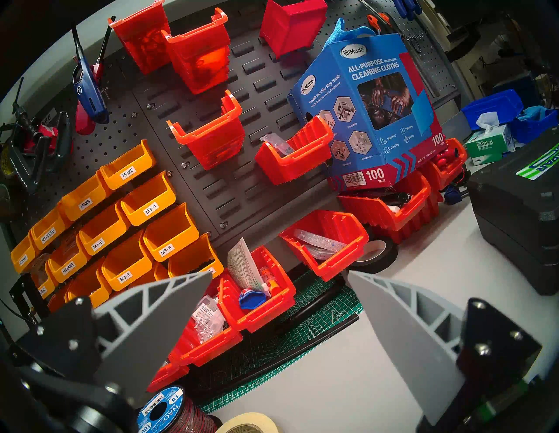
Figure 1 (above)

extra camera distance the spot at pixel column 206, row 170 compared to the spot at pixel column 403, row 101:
4.8 inches.
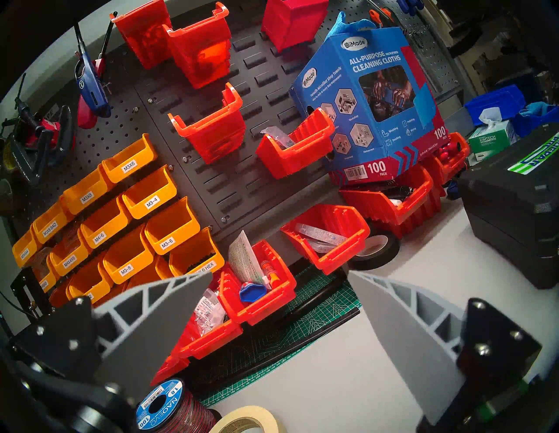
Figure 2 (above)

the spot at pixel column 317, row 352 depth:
12.0 inches.
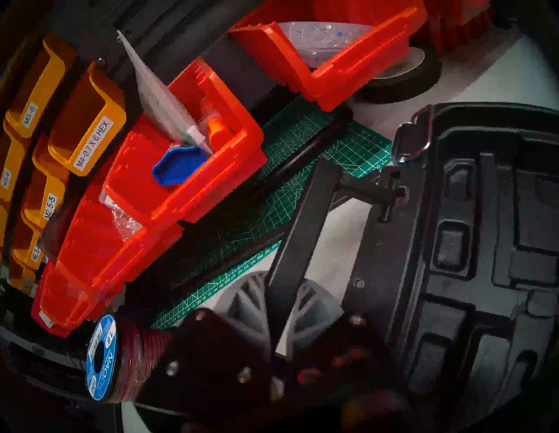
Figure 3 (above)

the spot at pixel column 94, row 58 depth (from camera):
7.1 inches.
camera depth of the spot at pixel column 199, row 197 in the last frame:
5.6 inches.
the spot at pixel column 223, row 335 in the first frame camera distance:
11.3 inches.
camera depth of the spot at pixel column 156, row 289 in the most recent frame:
11.7 inches.
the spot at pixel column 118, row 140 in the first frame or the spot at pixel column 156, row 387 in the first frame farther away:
The spot at pixel column 118, row 140 in the first frame.
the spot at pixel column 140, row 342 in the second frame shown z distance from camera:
2.4 inches.
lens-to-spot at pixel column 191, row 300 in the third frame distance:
10.2 inches.
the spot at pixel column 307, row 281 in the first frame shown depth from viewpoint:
20.5 inches.
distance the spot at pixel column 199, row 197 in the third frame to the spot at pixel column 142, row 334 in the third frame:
6.6 inches.
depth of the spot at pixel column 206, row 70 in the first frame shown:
13.9 inches.
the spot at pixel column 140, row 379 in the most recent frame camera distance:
6.4 inches.
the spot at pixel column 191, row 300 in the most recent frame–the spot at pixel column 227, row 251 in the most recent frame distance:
3.1 inches.
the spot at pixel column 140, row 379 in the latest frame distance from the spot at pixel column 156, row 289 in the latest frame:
5.9 inches.
